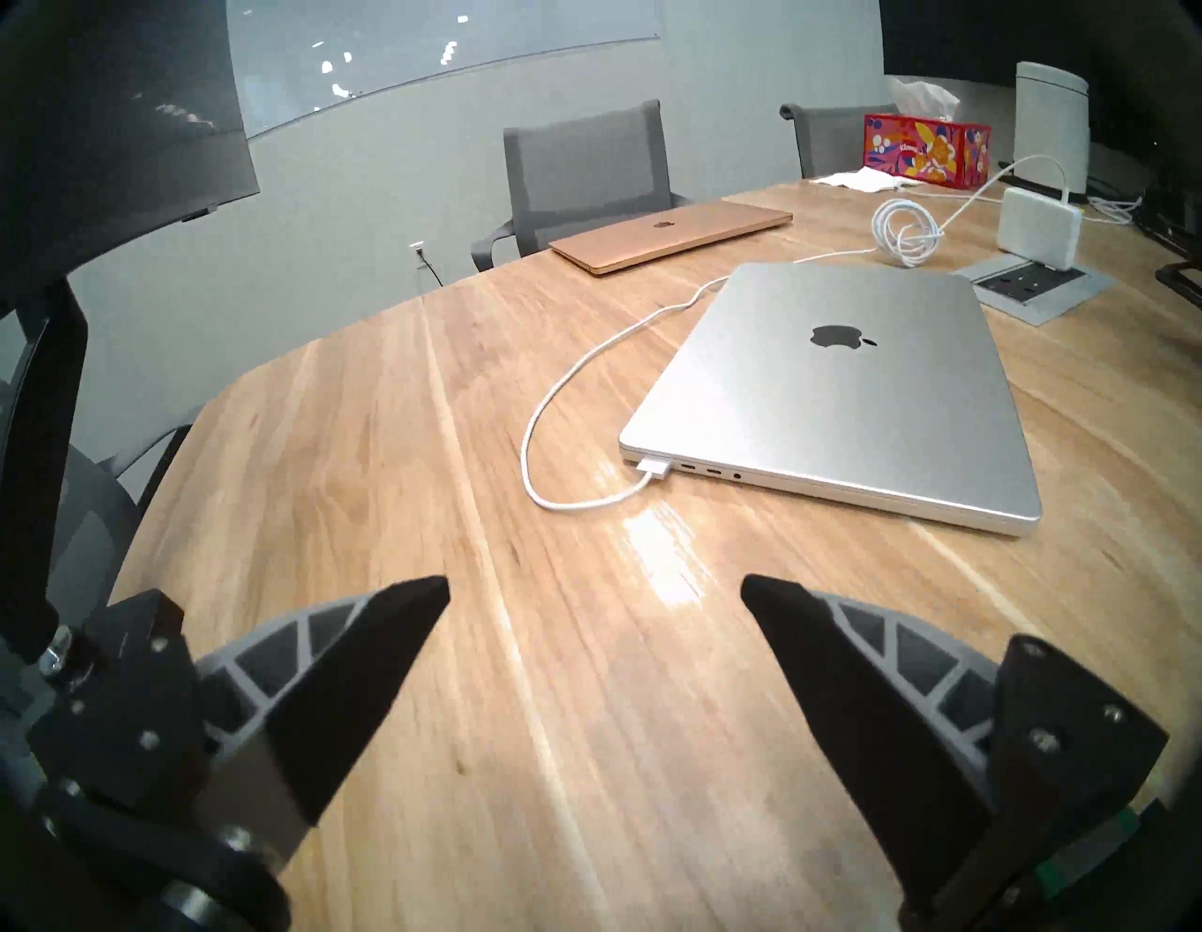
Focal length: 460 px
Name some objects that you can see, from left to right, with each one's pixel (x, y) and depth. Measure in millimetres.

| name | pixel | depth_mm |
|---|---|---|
| gray mesh chair | [570, 178] | 1233 |
| rose gold laptop | [604, 250] | 597 |
| white charging cable | [651, 468] | 259 |
| gray mesh chair | [829, 141] | 883 |
| silver laptop | [883, 388] | 266 |
| white charging cable | [903, 229] | 426 |
| red tissue box | [951, 154] | 668 |

